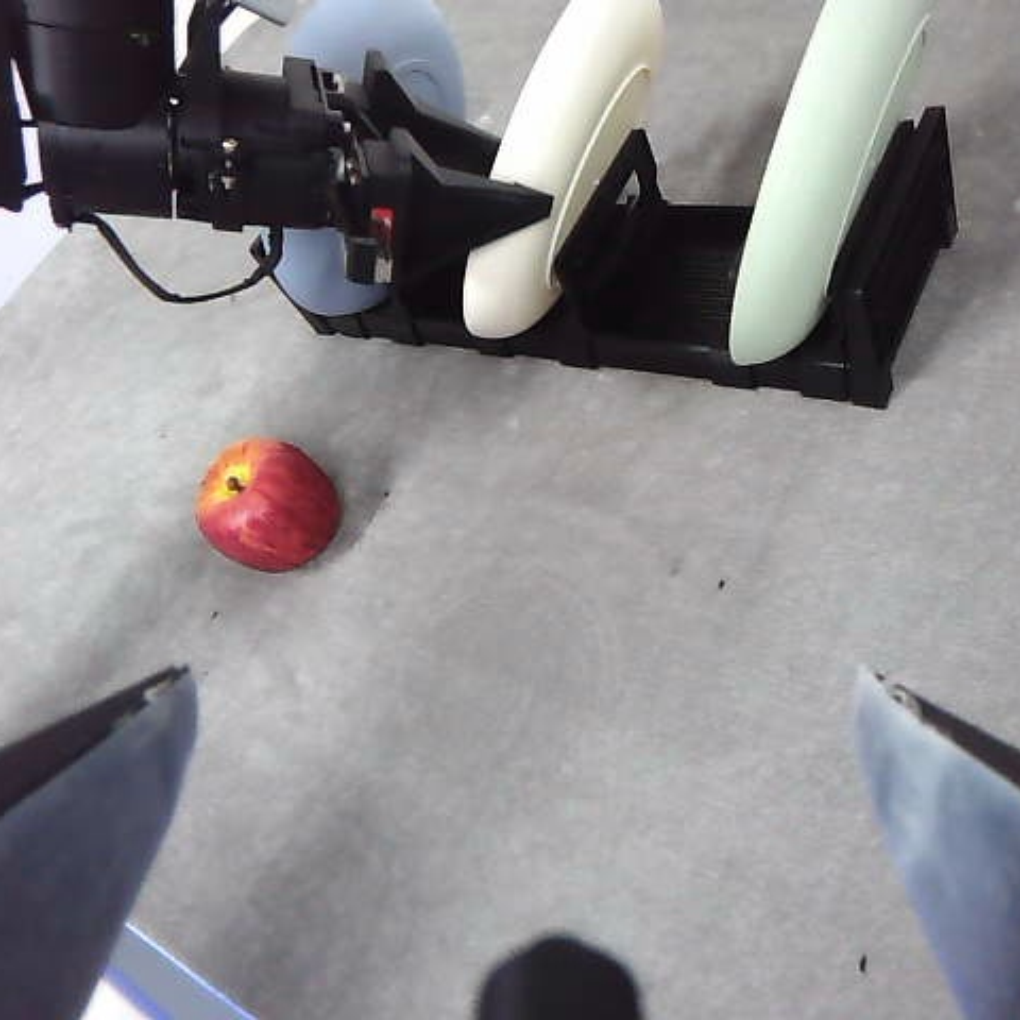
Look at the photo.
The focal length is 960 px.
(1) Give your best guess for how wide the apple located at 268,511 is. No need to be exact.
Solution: 8 cm or so.
